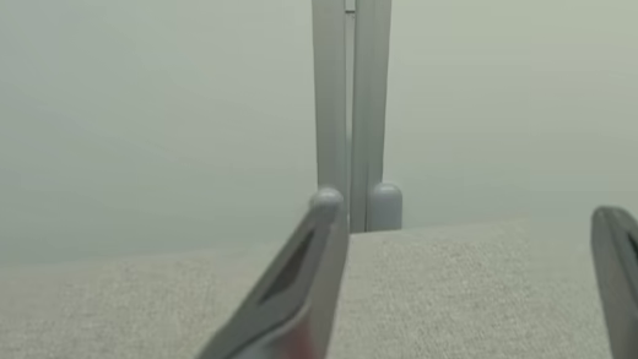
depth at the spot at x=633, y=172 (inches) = 29.8
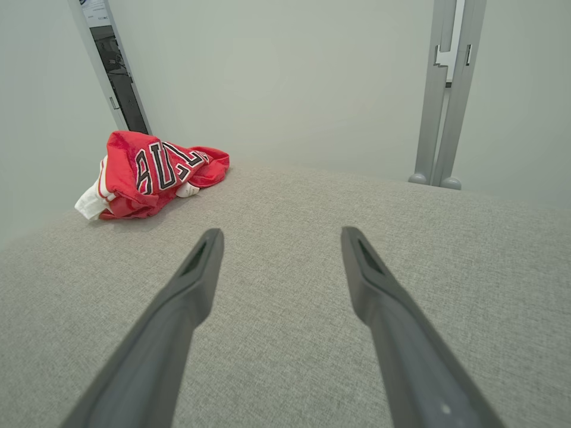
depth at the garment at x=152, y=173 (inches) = 14.2
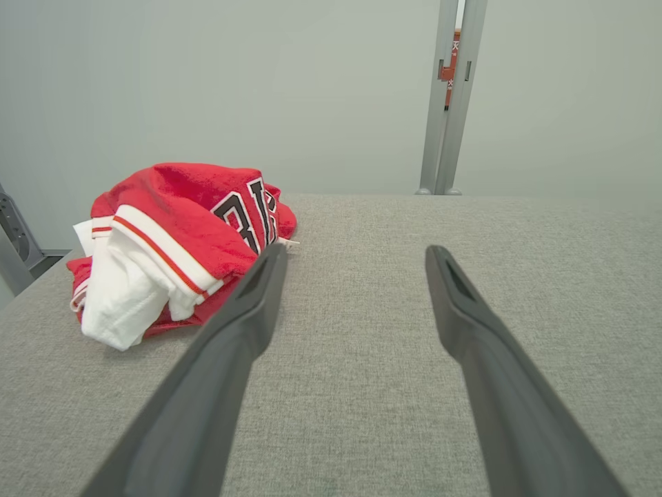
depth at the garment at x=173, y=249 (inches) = 8.3
